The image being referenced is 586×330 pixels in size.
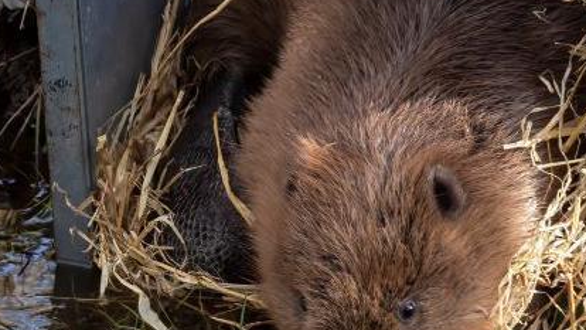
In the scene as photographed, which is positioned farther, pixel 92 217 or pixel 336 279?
pixel 92 217

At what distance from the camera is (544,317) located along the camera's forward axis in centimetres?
480

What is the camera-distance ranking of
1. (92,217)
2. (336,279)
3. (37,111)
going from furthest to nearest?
(37,111), (92,217), (336,279)

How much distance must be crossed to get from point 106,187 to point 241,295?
704mm

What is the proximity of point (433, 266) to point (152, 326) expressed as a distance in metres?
0.91

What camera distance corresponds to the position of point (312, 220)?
4488 millimetres

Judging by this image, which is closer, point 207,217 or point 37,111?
point 207,217

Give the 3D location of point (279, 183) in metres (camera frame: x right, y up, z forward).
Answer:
(-0.04, -0.05, 4.74)

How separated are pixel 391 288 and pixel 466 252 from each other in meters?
0.25

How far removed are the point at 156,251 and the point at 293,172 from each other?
2.80 feet

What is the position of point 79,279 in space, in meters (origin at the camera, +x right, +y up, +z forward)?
(-0.66, -0.35, 5.37)

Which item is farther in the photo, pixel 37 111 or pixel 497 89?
pixel 37 111

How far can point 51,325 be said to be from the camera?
16.4 feet

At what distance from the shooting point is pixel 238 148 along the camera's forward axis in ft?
17.7

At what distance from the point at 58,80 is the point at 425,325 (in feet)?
5.28

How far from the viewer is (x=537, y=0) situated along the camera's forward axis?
5.07 m

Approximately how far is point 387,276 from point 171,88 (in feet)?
5.32

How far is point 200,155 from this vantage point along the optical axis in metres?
5.52

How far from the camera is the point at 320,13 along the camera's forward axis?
526 centimetres

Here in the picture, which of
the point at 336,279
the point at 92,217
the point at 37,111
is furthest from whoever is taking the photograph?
the point at 37,111

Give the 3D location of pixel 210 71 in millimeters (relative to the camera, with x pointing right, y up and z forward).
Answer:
(-277, 312, 5829)

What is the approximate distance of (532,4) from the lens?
5057mm

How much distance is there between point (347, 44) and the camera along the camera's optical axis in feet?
16.4
